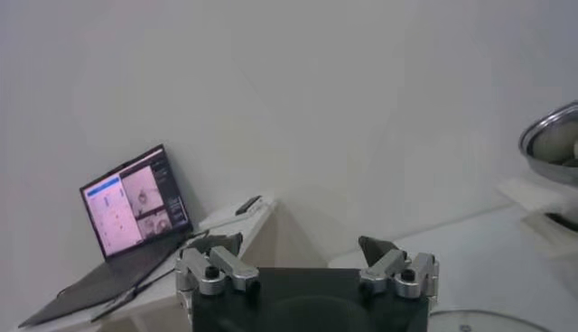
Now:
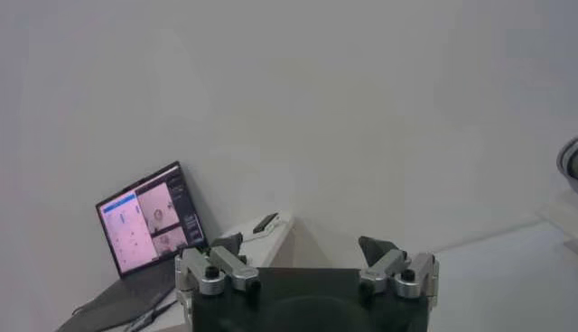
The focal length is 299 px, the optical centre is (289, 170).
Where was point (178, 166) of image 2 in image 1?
[162, 149]
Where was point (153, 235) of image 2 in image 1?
[137, 218]
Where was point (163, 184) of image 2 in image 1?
[148, 167]
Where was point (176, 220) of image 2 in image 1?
[160, 203]
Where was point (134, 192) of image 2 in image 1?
[118, 176]
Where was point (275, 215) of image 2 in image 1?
[257, 197]
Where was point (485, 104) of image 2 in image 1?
[462, 89]
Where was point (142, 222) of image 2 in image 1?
[126, 205]
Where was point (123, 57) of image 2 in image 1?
[105, 37]
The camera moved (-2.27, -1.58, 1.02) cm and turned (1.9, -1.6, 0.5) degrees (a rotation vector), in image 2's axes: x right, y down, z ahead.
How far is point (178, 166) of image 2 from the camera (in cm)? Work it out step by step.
In image 1: (162, 149)
Lens distortion: small
Corrected for the turn = (162, 149) rotated by (-1.9, 1.6, -0.5) degrees = (172, 160)
Disparity in x = 172 − 178 = -6 px, too small to triangulate
Depth by eye ≈ 83.3 cm
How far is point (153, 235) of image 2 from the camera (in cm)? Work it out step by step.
In image 1: (137, 218)
Lens distortion: small
Corrected for the turn = (137, 218) rotated by (-1.9, 1.6, -0.5) degrees = (147, 229)
Disparity in x = 147 − 153 = -6 px, too small to triangulate
Depth by eye ≈ 88.5 cm
